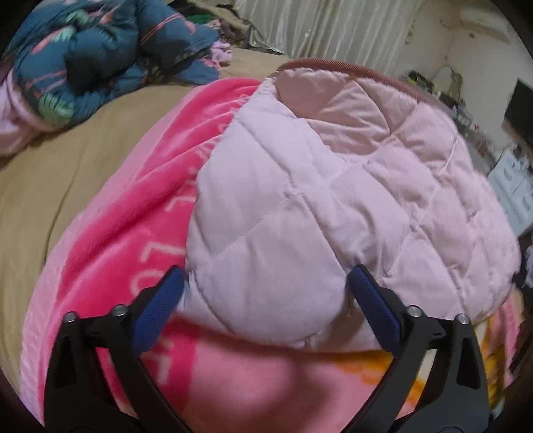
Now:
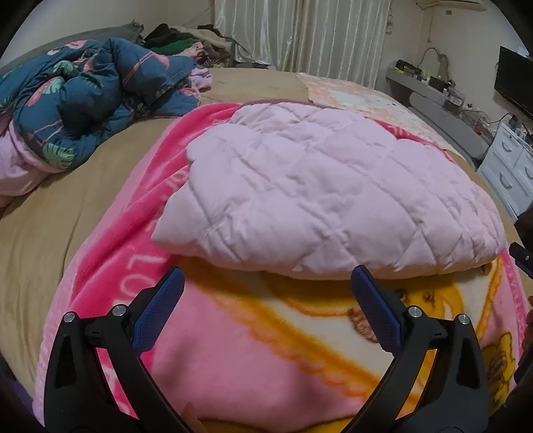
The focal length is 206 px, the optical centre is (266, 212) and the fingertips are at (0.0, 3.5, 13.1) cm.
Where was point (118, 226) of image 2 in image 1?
[129, 201]
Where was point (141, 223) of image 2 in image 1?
[160, 200]
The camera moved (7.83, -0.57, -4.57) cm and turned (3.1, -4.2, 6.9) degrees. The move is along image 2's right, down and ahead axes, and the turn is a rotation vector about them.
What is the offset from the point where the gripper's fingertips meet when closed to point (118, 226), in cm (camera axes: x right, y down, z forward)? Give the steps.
In image 1: (129, 201)
Lens distortion: too large to triangulate
Estimated depth ≈ 23.0 cm
Right of the camera ≈ -20.3 cm
Down from the camera ≈ 2.0 cm
Offset = (right, down, depth) - fingertips = (-20.3, 2.0, 23.0) - (0.0, 3.5, 13.1) = (-20.3, -1.5, 9.9) cm
Between the fingers? no
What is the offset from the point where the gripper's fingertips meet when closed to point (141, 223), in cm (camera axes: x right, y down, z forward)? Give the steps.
In image 1: (160, 200)
Lens distortion: too large to triangulate
Estimated depth ≈ 25.1 cm
Right of the camera ≈ -17.5 cm
Down from the camera ≈ 1.6 cm
Offset = (right, down, depth) - fingertips = (-17.5, 1.6, 25.1) - (0.0, 3.5, 13.1) = (-17.5, -1.9, 12.0) cm
Between the fingers? no
